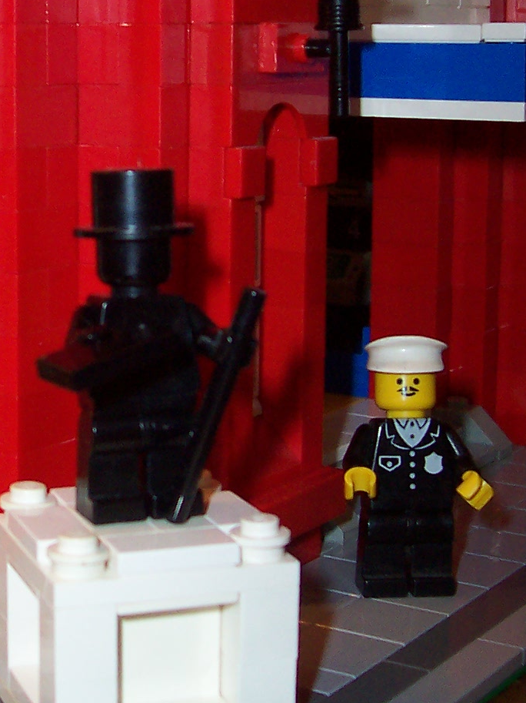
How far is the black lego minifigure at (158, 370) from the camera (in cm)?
21.9
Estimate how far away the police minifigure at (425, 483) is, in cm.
27.5
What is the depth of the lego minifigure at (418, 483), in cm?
27.5
